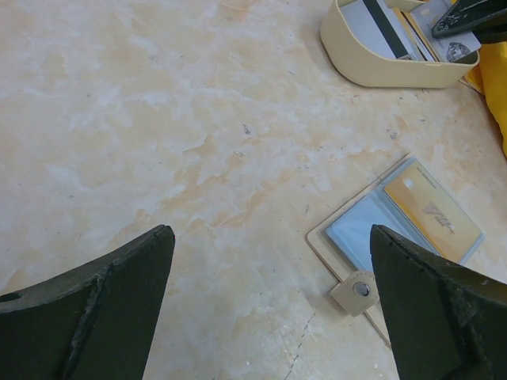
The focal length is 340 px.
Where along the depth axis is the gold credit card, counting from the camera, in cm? approximately 29.6 cm
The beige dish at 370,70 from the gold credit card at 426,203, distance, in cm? approximately 14.0 cm
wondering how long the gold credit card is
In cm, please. approximately 8.8 cm
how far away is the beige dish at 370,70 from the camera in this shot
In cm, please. approximately 33.6 cm
